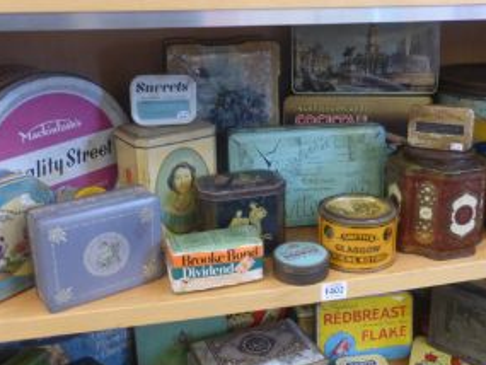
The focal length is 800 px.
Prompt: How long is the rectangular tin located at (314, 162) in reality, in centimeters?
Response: 19.2

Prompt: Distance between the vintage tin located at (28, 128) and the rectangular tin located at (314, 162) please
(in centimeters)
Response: 34.3

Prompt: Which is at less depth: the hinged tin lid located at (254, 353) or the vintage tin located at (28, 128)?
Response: vintage tin

